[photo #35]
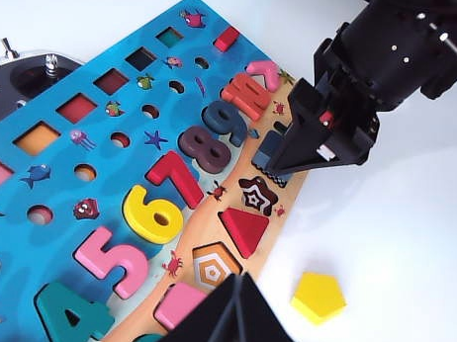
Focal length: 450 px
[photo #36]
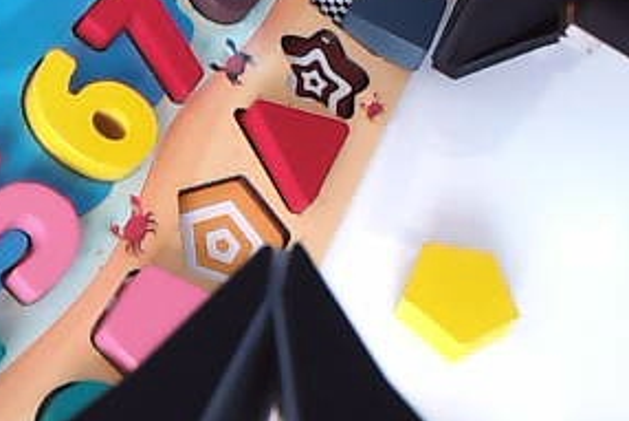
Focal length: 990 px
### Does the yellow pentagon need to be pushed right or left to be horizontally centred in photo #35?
left

